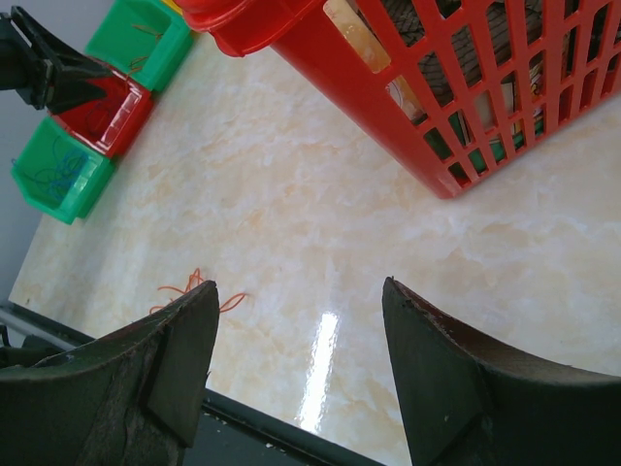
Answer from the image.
The Euclidean distance from the gripper fingertips to the red bin at 479,78 is 140 mm.
